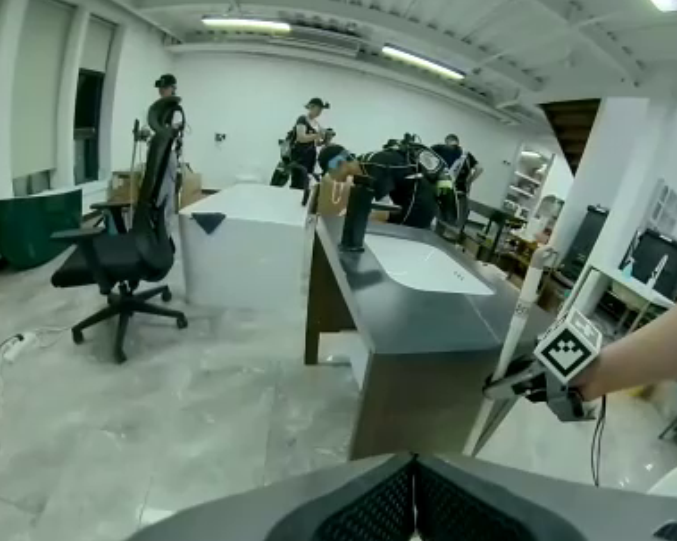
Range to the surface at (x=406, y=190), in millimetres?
1680 millimetres.
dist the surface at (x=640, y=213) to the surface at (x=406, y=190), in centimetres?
217.8 centimetres.
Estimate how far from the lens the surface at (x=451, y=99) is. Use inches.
163.8 inches.
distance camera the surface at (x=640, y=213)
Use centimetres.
149.1 centimetres.
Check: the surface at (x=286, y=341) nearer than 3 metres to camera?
Yes.
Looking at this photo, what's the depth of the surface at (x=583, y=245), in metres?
2.243 metres.
